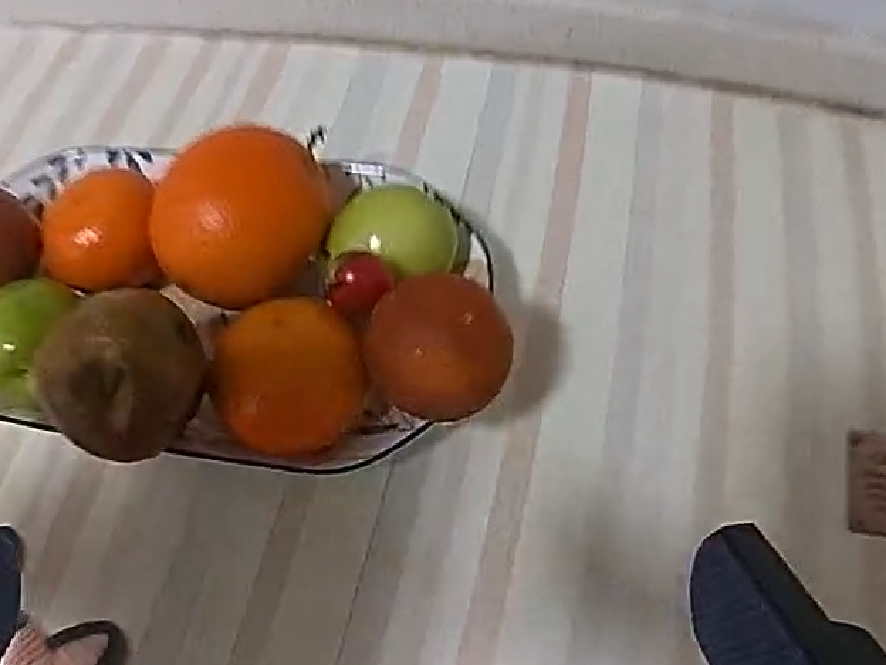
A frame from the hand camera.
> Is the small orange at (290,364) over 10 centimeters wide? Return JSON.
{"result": false}
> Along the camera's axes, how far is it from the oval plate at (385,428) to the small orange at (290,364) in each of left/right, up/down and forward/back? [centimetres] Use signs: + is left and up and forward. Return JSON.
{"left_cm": 4, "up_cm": 3, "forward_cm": -2}
